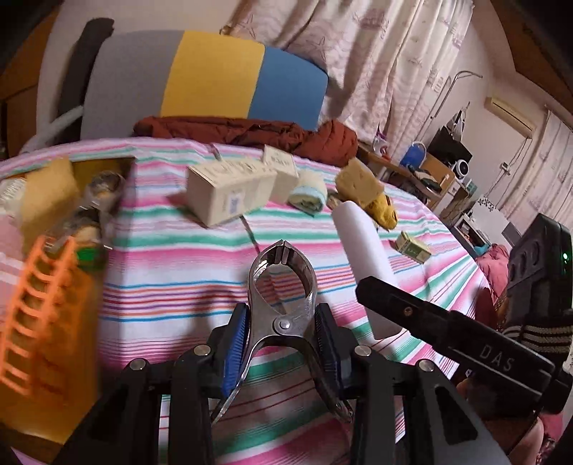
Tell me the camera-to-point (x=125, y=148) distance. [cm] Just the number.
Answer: 28.1
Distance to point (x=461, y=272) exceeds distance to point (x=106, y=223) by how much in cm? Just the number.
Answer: 30.8
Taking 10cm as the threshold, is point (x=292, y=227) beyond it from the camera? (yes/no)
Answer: yes
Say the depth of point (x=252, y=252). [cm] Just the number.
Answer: 22.5
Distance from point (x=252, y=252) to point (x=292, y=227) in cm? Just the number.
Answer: 7.7
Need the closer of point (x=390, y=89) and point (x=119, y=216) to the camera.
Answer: point (x=119, y=216)
